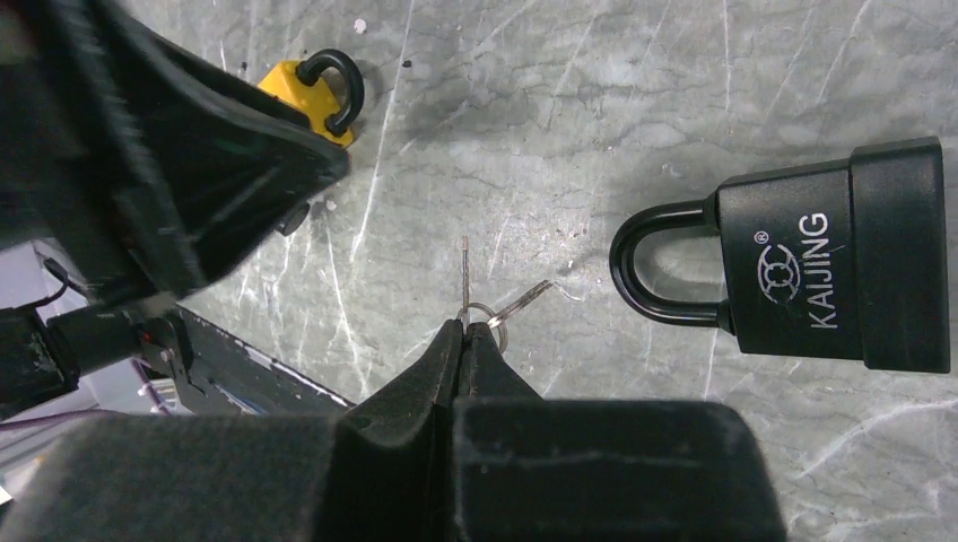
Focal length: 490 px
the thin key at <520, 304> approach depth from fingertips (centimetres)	4.7
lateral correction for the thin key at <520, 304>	right
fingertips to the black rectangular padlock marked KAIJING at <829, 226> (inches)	3.9
